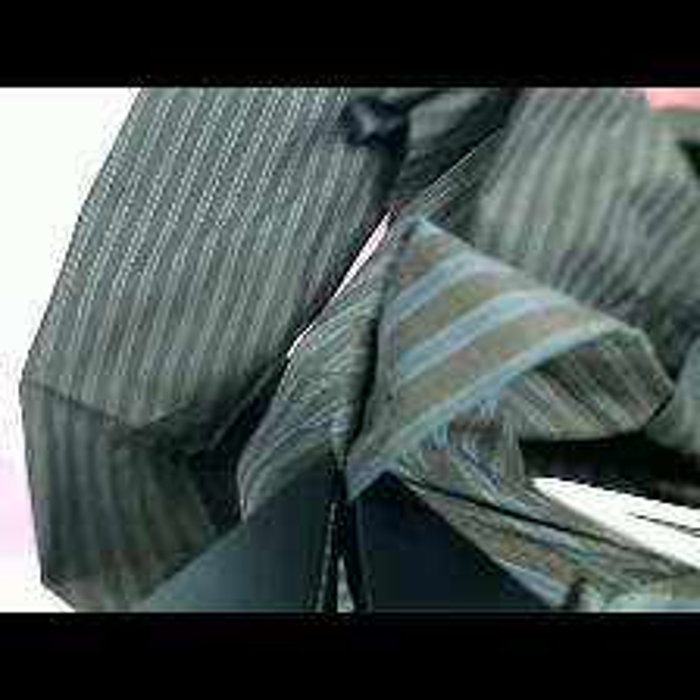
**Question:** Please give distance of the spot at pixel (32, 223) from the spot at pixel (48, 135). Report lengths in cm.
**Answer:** 3.8 cm

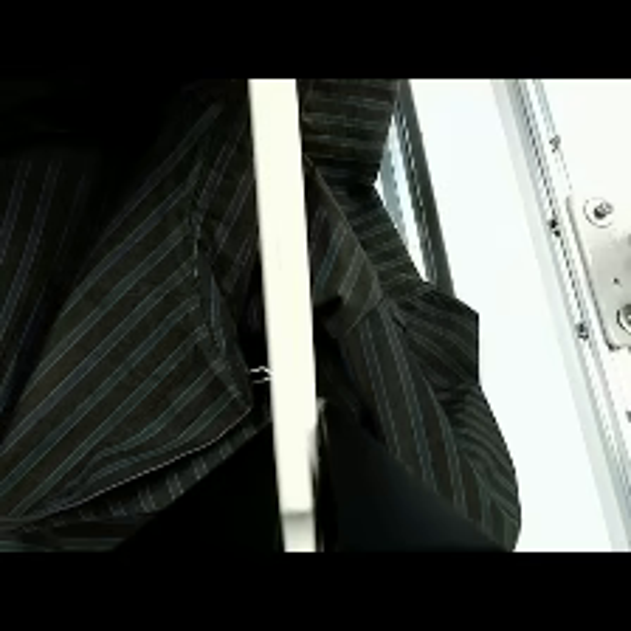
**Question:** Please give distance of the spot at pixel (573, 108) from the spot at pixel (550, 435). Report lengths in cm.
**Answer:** 22.4 cm

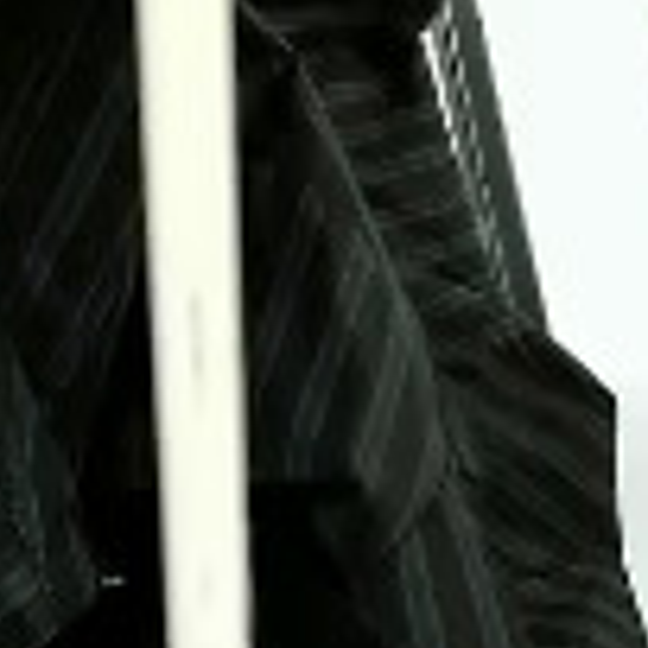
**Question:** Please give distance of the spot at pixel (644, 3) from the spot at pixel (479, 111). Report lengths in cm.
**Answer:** 7.1 cm

